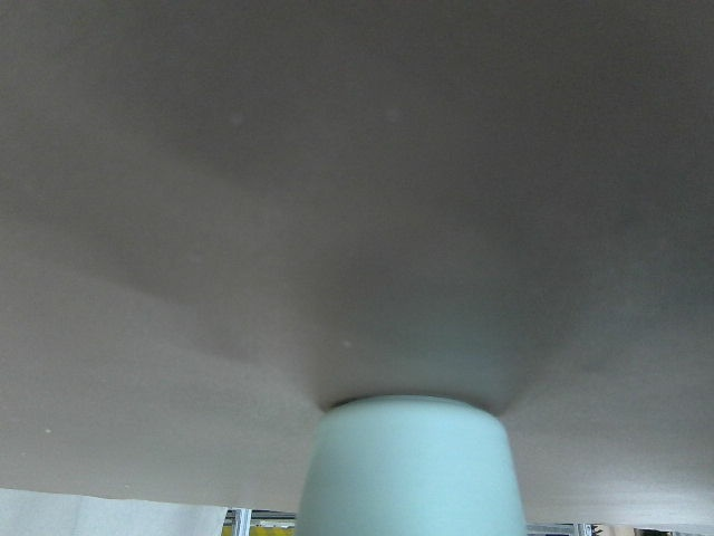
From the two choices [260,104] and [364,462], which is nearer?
[260,104]

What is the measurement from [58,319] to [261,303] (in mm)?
46

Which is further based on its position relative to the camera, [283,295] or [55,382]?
[55,382]

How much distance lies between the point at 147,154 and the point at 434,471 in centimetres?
10.4

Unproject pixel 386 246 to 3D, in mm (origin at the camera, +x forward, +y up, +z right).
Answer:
(74, 4, 4)

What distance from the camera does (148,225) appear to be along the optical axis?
72mm

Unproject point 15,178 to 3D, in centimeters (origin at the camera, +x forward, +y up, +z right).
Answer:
(6.3, 1.1, -4.2)

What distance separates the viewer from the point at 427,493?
12.5 centimetres

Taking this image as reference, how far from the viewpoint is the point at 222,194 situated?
0.07 meters

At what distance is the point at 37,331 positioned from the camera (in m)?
0.11

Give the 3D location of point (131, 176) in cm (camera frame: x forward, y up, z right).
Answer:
(6.2, 1.1, -2.7)

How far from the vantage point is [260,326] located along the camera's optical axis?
0.342 feet

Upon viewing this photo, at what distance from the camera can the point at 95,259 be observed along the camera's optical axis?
0.268 feet

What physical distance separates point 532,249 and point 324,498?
3.70 inches

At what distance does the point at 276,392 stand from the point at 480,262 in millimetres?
92

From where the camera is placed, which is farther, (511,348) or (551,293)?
(511,348)

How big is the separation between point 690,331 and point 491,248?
0.05 m

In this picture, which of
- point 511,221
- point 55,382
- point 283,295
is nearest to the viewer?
point 511,221

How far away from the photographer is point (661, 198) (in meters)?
0.06

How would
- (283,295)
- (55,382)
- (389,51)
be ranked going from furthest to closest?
(55,382), (283,295), (389,51)

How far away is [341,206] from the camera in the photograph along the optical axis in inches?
2.59

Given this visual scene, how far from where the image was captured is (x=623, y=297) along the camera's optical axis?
0.09 metres

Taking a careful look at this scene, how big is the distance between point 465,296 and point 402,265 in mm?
15
